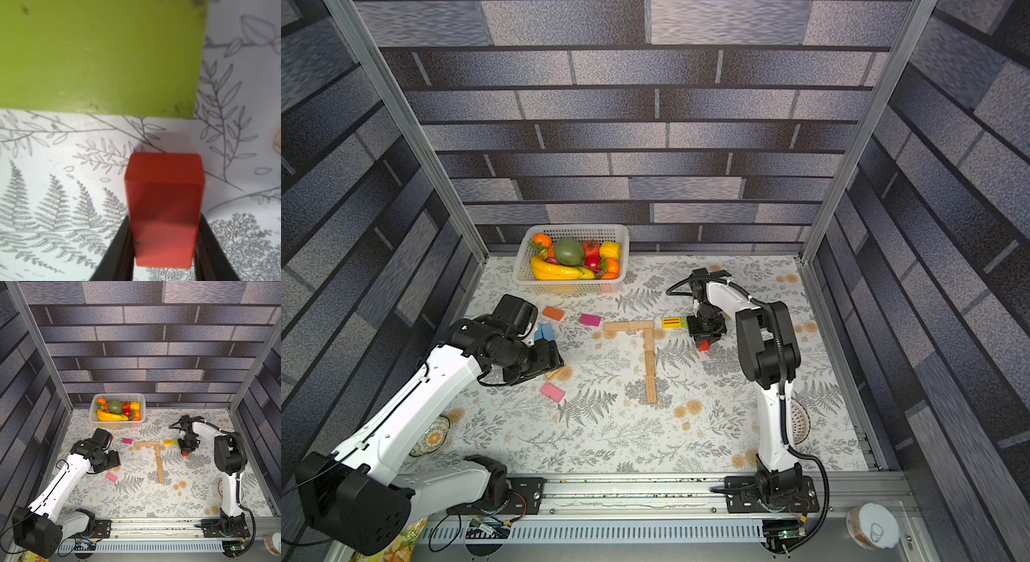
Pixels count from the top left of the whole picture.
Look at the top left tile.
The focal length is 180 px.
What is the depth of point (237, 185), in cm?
8.9
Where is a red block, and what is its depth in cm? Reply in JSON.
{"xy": [165, 195], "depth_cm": 6.9}
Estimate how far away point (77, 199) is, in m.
0.10
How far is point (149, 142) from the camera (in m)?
0.08
